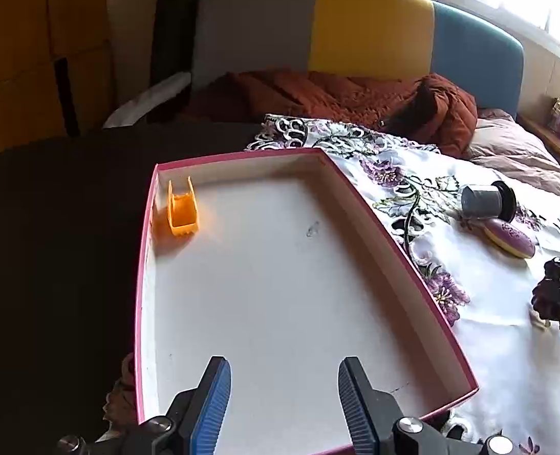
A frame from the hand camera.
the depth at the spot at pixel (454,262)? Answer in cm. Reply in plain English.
The spot at pixel (454,262) lies at roughly 25.9 centimetres from the camera.
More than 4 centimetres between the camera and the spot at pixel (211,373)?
Yes
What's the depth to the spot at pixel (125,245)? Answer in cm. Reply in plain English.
The spot at pixel (125,245) sits 25.7 centimetres from the camera.
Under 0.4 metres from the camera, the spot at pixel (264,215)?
Yes
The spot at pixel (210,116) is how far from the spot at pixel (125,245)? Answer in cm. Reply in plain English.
The Euclidean distance from the spot at pixel (125,245) to the spot at pixel (210,116) measures 56.9 centimetres.
